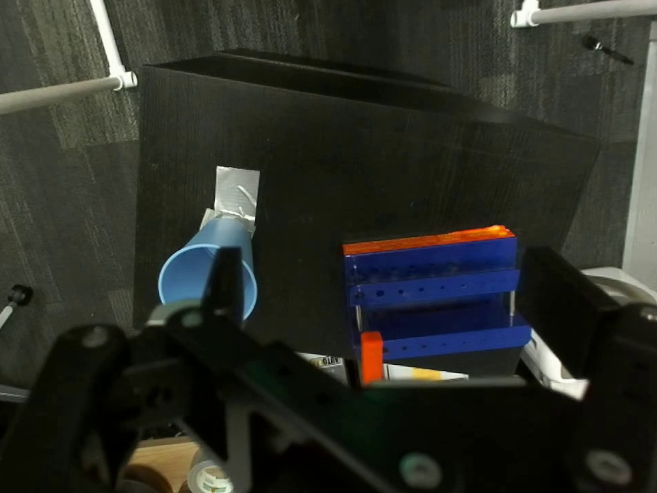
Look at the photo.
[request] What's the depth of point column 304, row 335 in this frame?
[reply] Depth: 65.3 centimeters.
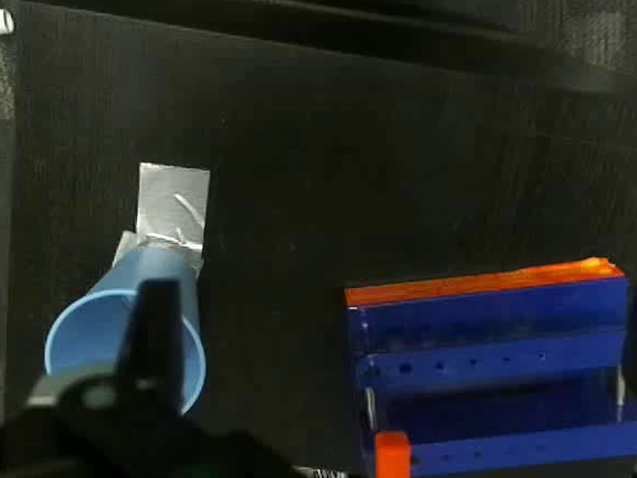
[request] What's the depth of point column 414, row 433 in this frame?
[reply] Depth: 56.0 centimeters.
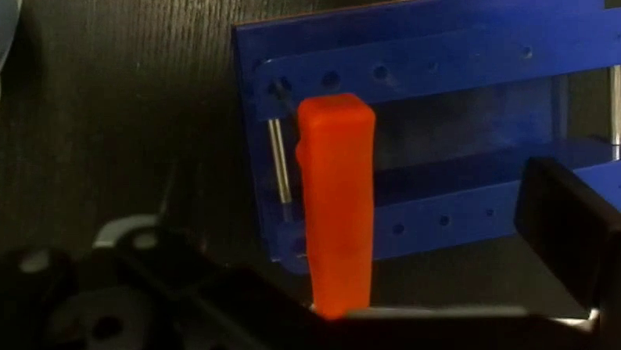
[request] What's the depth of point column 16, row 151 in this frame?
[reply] Depth: 32.2 centimeters.
